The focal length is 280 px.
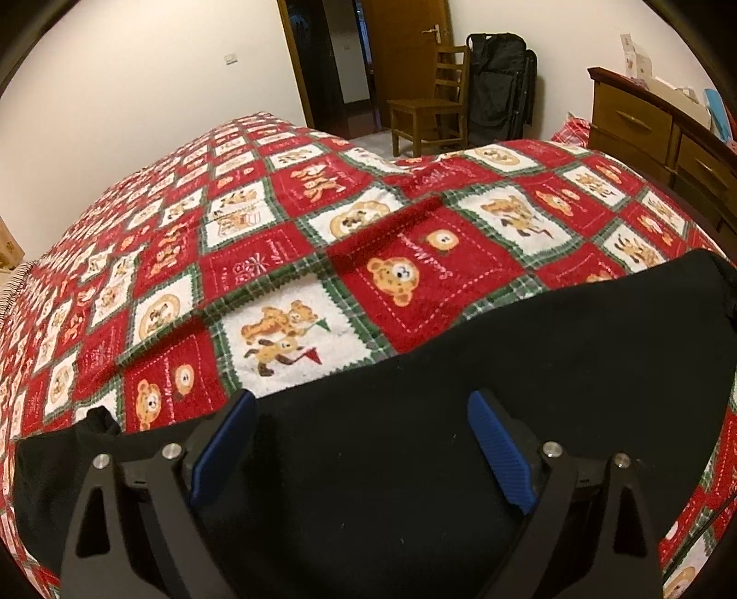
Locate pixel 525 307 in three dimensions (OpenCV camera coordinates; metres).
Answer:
(0.083, -0.004, 0.125)

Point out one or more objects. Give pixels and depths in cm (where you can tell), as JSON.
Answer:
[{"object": "wooden dresser", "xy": [645, 125]}, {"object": "wooden chair", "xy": [429, 115], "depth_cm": 142.4}, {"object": "black bag", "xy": [500, 83]}]

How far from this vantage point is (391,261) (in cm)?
18.2

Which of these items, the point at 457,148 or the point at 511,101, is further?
the point at 457,148

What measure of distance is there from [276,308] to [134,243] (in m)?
0.335

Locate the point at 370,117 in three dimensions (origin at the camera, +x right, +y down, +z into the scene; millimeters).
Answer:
(126, -2570, 3023)

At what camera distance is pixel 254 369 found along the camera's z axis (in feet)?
0.500

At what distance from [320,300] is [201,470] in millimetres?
132

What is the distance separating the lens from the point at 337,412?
0.377 feet

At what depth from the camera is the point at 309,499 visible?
0.306ft

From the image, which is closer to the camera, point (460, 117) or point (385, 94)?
point (460, 117)

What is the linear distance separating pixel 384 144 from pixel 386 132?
1.420ft

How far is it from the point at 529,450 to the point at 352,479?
0.215 ft

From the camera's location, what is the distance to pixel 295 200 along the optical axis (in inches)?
10.91

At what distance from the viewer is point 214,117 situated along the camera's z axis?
4.867ft

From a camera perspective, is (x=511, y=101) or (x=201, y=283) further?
(x=511, y=101)

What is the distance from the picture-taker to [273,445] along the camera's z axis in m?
0.109

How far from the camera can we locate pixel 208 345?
0.554ft
